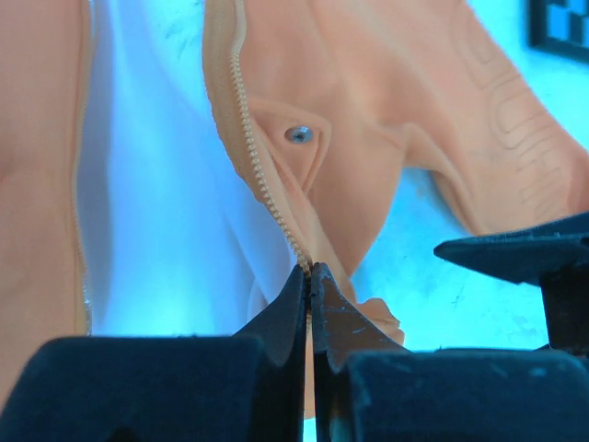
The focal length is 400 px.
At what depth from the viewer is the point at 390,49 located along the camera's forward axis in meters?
0.347

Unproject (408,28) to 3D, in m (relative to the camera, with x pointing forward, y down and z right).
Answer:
(0.362, -0.179, 0.106)

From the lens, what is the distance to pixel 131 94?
0.261 metres

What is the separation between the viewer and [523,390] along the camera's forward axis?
0.100 feet

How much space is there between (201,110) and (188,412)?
0.272 m

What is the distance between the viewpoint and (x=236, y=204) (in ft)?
0.956

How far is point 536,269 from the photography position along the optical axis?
0.212 meters

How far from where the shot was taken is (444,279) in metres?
0.397

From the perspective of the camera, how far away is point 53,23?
23.8cm

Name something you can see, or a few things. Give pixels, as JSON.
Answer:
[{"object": "zipper teeth", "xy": [252, 153]}]

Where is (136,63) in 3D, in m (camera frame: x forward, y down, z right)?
(0.262, -0.103, -0.102)

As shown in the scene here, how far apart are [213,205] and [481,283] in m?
0.304

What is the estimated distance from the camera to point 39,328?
0.224m

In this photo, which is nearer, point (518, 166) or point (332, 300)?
point (332, 300)

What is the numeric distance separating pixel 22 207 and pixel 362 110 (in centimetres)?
24.6

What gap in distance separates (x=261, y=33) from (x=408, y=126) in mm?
146

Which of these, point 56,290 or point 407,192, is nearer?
point 56,290

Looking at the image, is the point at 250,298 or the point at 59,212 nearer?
the point at 59,212
